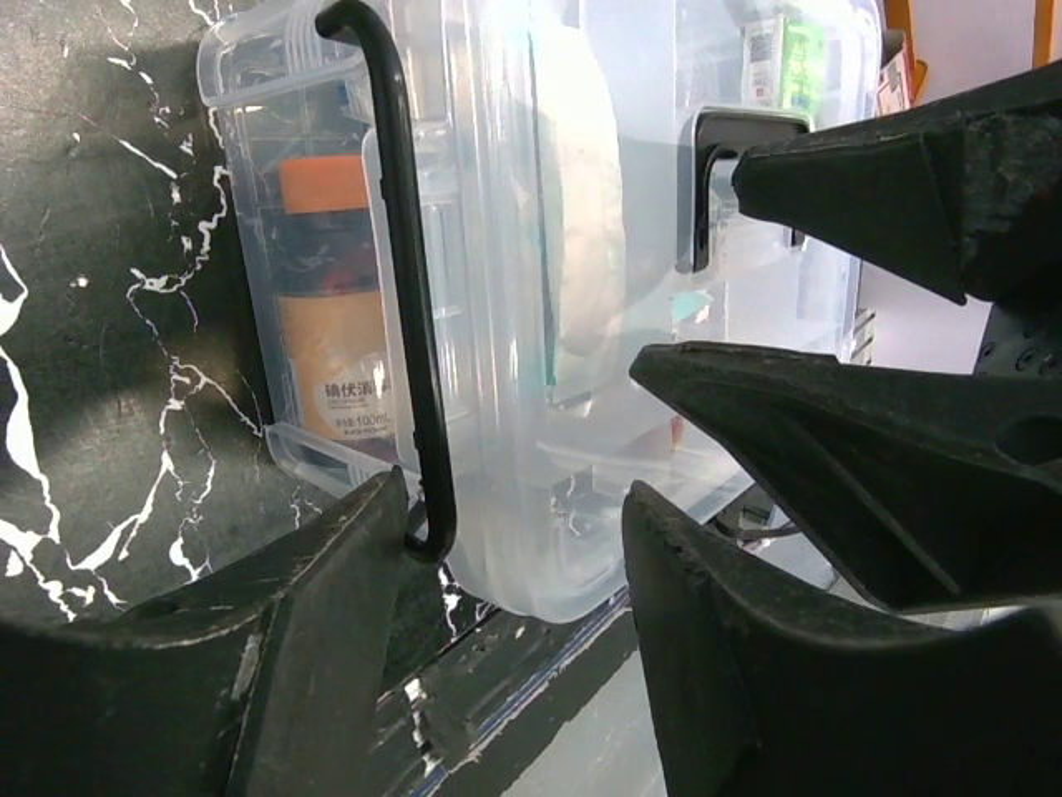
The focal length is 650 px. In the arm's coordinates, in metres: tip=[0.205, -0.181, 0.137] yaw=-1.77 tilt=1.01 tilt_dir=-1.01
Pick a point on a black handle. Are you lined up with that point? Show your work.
Black handle: pixel (352, 24)
Where the gripper would land if lowered vertically: (511, 485)
Gap right in the image ≈ -0.027 m
Gap up in the image ≈ 0.093 m
Image right, in the arm's axes = (cos(yaw), sin(yaw)) = (cos(-1.77), sin(-1.77)) = (-0.198, -0.980)
Image up, in the arm's axes = (-sin(yaw), cos(yaw)) = (0.980, -0.198)
Move = gap right × image right + gap up × image up = -0.027 × (-0.198, -0.980) + 0.093 × (0.980, -0.198) = (0.096, 0.008) m
New position = tip + move = (0.205, -0.181) + (0.096, 0.008) = (0.301, -0.173) m
Length of the move = √(0.096² + 0.008²) = 0.096 m
Lined up (within 0.02 m)? 0.096 ≥ 0.02, so no
